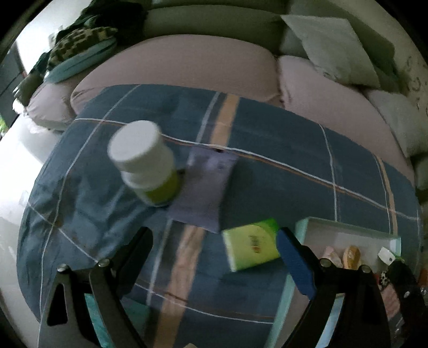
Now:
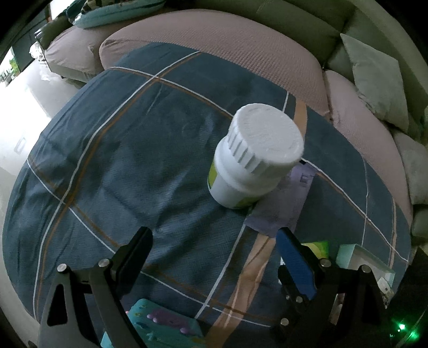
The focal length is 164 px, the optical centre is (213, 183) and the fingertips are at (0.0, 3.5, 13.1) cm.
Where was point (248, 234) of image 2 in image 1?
[176, 226]
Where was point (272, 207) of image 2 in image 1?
[187, 198]
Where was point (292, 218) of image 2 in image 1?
[211, 203]
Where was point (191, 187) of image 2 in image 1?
[129, 197]
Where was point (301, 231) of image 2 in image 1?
[232, 215]
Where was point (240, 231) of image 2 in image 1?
[167, 224]
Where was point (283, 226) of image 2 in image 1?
[203, 213]
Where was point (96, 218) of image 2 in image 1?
[74, 231]
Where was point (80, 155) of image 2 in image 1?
[60, 190]
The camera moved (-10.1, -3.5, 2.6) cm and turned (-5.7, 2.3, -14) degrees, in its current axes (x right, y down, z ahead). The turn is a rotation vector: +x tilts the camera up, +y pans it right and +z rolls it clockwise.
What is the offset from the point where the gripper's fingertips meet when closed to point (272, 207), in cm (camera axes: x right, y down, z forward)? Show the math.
Same point in image 1: (187, 198)
Lens distortion: small
With the camera's turn undone = (187, 198) rotated by (5.7, -2.3, 14) degrees = (179, 174)
Shift in x = 179 − 272 = -93 px
Pixels from centre = 179 − 213 = -34 px
Depth = (focal length × move right − pixels from centre × move ahead) ÷ shift = (164 × (-10.1) − (-34) × 2.6) ÷ (-93) = (-1656.4 − (-88.4)) ÷ (-93) = -1568 ÷ (-93) = 16.9 cm
Right of the camera ≈ 6.5 cm
Down from the camera ≈ 2.5 cm
From the fingertips = (right, down, depth) − fingertips = (6.5, 2.5, 16.9) − (0.0, 3.5, 13.1) = (6.5, -1.0, 3.8) cm
Between the fingers? no
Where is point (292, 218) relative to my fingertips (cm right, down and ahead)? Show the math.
Same point in image 1: (211, 203)
Lens distortion: too large to triangulate
Depth ≈ 16.7 cm
Right of the camera ≈ 8.9 cm
Down from the camera ≈ 3.8 cm
From the fingertips = (right, down, depth) − fingertips = (8.9, 3.8, 16.7) − (0.0, 3.5, 13.1) = (8.9, 0.3, 3.6) cm
Between the fingers? no
